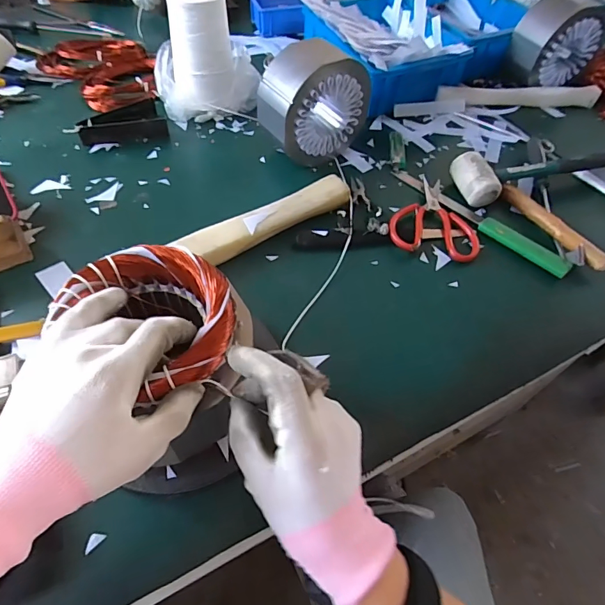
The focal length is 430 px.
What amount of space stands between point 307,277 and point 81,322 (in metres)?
0.277

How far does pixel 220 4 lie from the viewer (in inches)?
23.37

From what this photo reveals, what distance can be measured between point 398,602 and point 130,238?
0.467 meters

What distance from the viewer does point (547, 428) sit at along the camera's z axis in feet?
3.824

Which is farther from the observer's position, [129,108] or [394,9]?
[394,9]

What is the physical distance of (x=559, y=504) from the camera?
1.071m

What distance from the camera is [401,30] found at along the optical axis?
800 millimetres

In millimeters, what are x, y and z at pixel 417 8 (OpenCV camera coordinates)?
(199, -507, 725)

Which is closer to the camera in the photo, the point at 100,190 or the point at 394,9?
the point at 100,190

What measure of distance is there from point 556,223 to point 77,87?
2.556ft

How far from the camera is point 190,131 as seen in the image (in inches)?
26.23

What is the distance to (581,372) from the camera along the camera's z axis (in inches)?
47.61

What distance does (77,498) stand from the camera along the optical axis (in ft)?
0.722

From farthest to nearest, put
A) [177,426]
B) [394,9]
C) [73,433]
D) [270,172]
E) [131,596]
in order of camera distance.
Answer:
[394,9], [270,172], [131,596], [177,426], [73,433]

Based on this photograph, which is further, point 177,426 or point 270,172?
point 270,172

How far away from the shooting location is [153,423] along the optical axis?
0.801 ft

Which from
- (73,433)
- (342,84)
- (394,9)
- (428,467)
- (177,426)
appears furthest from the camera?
(428,467)

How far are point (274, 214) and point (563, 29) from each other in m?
0.564

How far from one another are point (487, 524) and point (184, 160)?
3.396 ft

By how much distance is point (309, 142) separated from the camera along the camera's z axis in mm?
589

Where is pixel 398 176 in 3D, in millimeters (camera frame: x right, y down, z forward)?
(140, -186, 625)

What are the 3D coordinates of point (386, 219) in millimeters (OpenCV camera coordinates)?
(109, -108, 552)

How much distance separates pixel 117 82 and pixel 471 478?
114.3 centimetres
